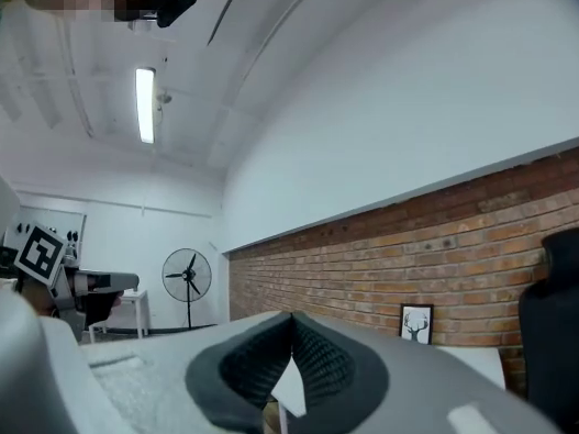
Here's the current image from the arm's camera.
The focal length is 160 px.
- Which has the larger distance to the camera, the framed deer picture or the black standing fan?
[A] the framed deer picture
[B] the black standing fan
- B
